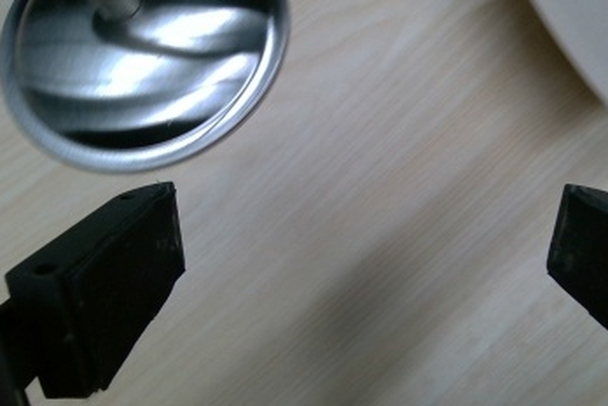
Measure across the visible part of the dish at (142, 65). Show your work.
True size ~ 13.8 cm
Edge pixels: (0, 79), (273, 79)
Size in pixels = 273 - 0 = 273 px
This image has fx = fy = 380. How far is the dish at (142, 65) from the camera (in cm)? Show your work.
Depth = focal length * true size / size in pixels = 380 * 13.8 / 273 = 19.2 cm
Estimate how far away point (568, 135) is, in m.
0.17
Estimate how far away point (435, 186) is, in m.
0.17
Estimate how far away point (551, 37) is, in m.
0.18
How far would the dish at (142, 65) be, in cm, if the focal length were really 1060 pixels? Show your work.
Depth = focal length * true size / size in pixels = 1060 * 13.8 / 273 = 53.6 cm
